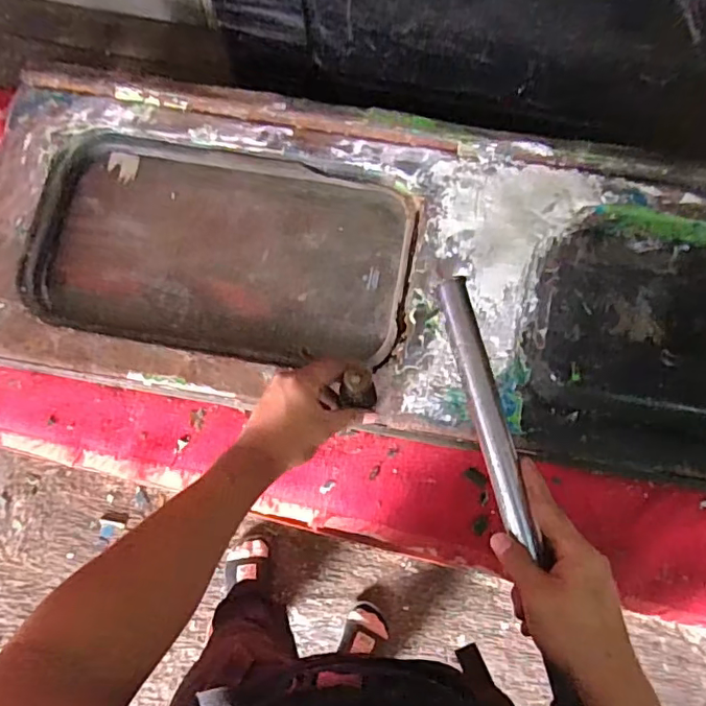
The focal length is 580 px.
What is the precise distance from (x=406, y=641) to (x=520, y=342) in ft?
2.817

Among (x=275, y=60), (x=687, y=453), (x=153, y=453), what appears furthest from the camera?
(x=275, y=60)

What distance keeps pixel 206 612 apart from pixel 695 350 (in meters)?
1.068

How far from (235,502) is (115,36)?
790mm

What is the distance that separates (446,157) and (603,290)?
0.816ft

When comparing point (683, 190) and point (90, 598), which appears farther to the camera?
point (683, 190)

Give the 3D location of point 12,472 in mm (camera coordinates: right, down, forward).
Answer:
(-797, 283, 1346)

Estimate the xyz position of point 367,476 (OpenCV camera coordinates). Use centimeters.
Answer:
(1.7, 15.0, 68.6)

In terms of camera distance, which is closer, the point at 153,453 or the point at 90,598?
the point at 90,598

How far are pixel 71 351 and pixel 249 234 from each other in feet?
0.827

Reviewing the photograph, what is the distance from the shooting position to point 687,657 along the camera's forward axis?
1199 millimetres

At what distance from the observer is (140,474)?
27.36 inches

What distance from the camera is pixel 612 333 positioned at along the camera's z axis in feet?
2.218

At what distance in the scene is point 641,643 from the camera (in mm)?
1226

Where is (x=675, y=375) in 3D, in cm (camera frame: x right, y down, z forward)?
(36.7, 2.7, 66.0)

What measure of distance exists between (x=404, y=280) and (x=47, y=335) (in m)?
0.419

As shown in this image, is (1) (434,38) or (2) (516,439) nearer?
(2) (516,439)

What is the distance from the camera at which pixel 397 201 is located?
738mm

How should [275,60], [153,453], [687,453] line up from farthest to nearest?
1. [275,60]
2. [153,453]
3. [687,453]

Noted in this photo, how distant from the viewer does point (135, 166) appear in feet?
2.518

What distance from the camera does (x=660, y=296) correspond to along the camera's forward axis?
2.258 feet

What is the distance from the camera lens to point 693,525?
2.164ft

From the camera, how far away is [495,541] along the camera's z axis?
428 millimetres
